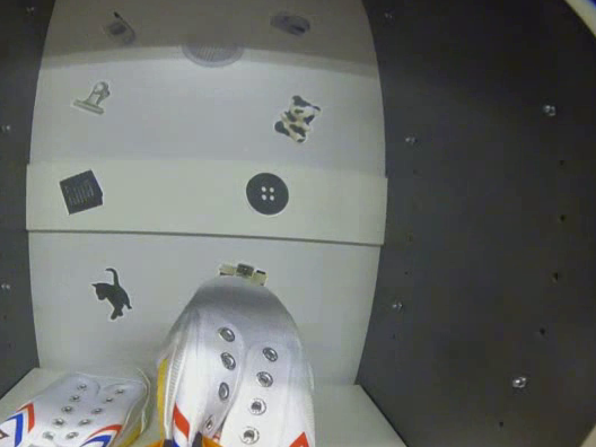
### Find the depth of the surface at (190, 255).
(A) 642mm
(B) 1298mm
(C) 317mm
C

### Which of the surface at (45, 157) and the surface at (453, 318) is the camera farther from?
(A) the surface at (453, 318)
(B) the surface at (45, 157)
B

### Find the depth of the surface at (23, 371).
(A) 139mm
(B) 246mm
B

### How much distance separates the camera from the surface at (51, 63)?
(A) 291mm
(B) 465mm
A

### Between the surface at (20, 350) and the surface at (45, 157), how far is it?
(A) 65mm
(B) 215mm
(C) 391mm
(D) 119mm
B

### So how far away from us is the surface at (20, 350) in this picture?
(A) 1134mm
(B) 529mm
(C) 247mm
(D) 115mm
C

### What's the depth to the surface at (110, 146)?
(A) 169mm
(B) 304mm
B

